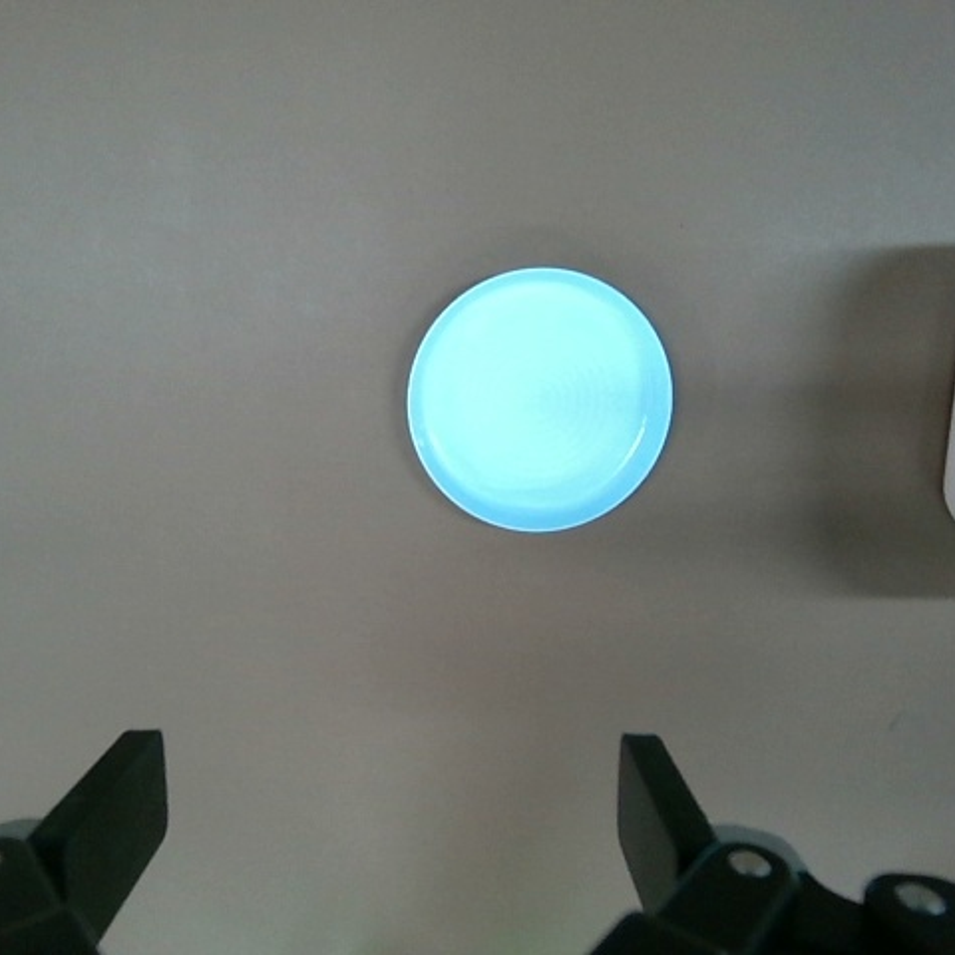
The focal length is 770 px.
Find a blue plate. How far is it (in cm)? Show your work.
Pixel: (542, 379)
Edge pixels: (408, 399), (671, 399)
Apparent size = 671 − 408 = 263 px
Actual size ≈ 18.6 cm
Distance = focal length × actual size / apparent size = 770 × 18.6 / 263 = 54.5 cm
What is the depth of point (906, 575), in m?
0.582
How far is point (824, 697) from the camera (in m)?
0.604
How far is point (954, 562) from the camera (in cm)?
57.8
